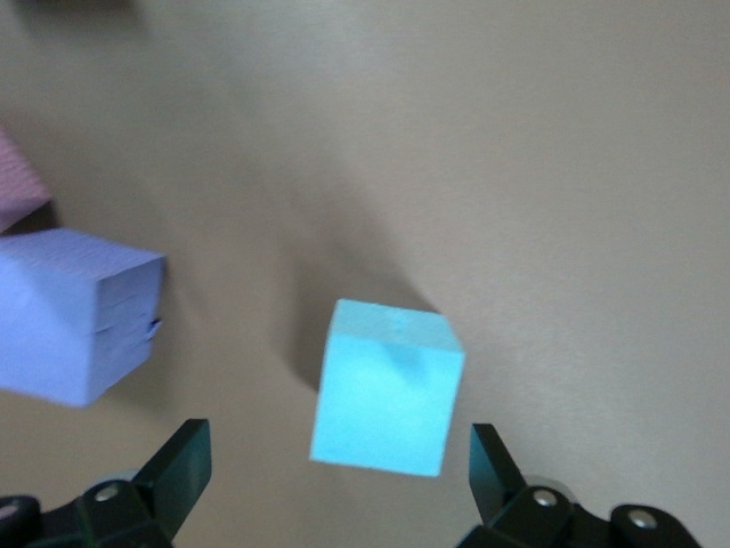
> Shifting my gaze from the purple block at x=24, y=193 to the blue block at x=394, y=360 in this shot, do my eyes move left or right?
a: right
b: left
a
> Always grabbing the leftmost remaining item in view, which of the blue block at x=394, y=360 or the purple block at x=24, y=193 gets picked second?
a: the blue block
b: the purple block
a
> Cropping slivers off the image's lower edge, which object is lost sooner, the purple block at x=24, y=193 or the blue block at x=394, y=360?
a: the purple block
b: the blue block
b
